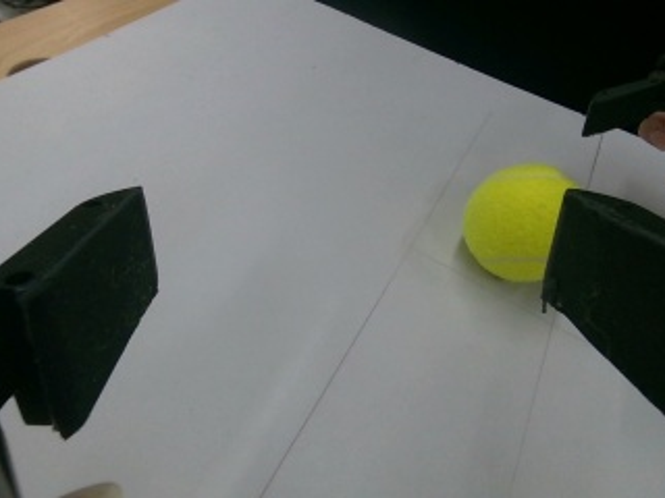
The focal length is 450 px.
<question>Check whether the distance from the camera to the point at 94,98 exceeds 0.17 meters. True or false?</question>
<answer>True</answer>
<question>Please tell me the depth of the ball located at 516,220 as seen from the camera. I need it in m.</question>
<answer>0.234 meters</answer>
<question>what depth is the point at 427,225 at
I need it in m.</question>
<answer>0.295 meters</answer>
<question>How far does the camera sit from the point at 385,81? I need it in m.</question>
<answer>0.398 meters</answer>
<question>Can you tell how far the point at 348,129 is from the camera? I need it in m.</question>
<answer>0.343 meters</answer>
